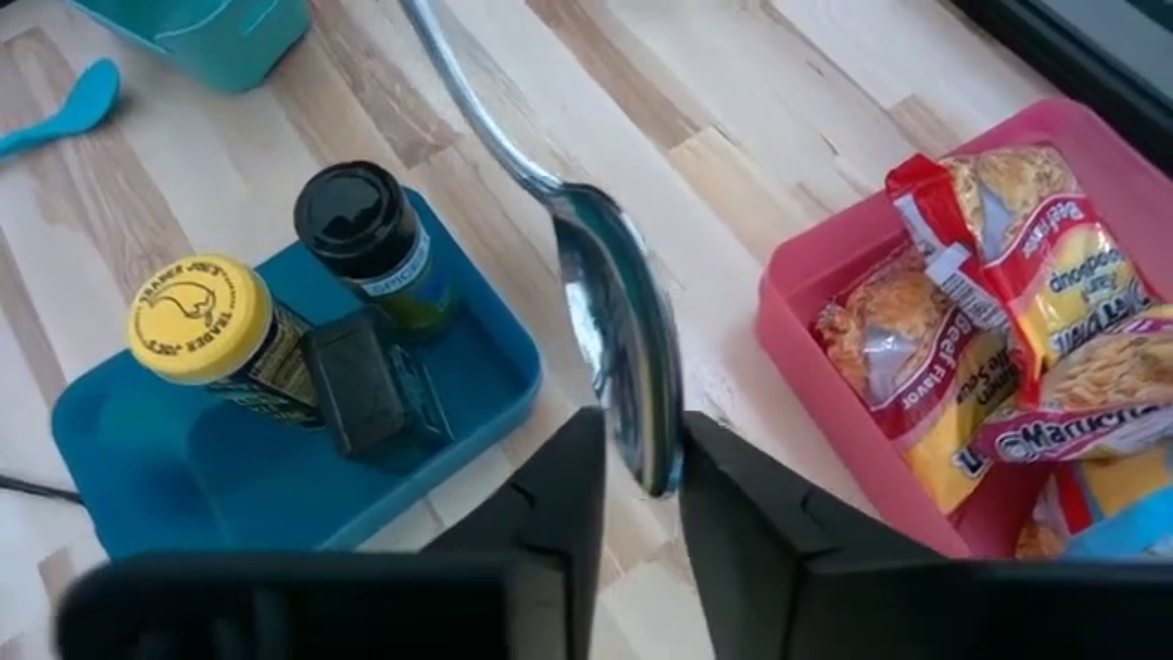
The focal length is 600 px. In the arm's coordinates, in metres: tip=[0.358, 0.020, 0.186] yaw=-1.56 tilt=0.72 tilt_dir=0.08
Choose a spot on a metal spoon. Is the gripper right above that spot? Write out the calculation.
Metal spoon: pixel (625, 367)
Where the gripper would land: (644, 433)
Offset right in the image: about -0.004 m
Offset up in the image: about 0.011 m
Image right, in the arm's axes = (cos(yaw), sin(yaw)) = (cos(-1.56), sin(-1.56)) = (0.011, -1.000)
Image up, in the arm's axes = (-sin(yaw), cos(yaw)) = (1.000, 0.011)
Move = offset right * image right + offset up * image up = -0.004 * (0.011, -1.000) + 0.011 * (1.000, 0.011) = (0.011, 0.004) m
Goal = tip + move = (0.358, 0.020) + (0.011, 0.004) = (0.369, 0.024) m
Distance to move = sqrt(0.011^2 + 0.004^2) = 0.012 m
Lined up (within 0.02 m)? 0.012 < 0.02, so yes
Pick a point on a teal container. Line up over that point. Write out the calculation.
Teal container: pixel (222, 39)
Where the gripper would land: (644, 433)
Offset right in the image: about -0.234 m
Offset up in the image: about 0.260 m
Image right, in the arm's axes = (cos(yaw), sin(yaw)) = (cos(-1.56), sin(-1.56)) = (0.011, -1.000)
Image up, in the arm's axes = (-sin(yaw), cos(yaw)) = (1.000, 0.011)
Move = offset right * image right + offset up * image up = -0.234 * (0.011, -1.000) + 0.260 * (1.000, 0.011) = (0.257, 0.237) m
Goal = tip + move = (0.358, 0.020) + (0.257, 0.237) = (0.615, 0.257) m
Distance to move = sqrt(0.257^2 + 0.237^2) = 0.350 m
Lined up to begin with (within 0.02 m)? 0.350 >= 0.02, so no
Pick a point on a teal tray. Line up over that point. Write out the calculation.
Teal tray: pixel (202, 477)
Where the gripper would land: (644, 433)
Offset right in the image: about -0.222 m
Offset up in the image: about 0.014 m (measured in the arm's xy plane; from this camera angle, the point appears below the landing spot)
Image right, in the arm's axes = (cos(yaw), sin(yaw)) = (cos(-1.56), sin(-1.56)) = (0.011, -1.000)
Image up, in the arm's axes = (-sin(yaw), cos(yaw)) = (1.000, 0.011)
Move = offset right * image right + offset up * image up = -0.222 * (0.011, -1.000) + 0.014 * (1.000, 0.011) = (0.012, 0.222) m
Goal = tip + move = (0.358, 0.020) + (0.012, 0.222) = (0.370, 0.242) m
Distance to move = sqrt(0.012^2 + 0.222^2) = 0.222 m
Lined up to begin with (within 0.02 m)? 0.222 >= 0.02, so no
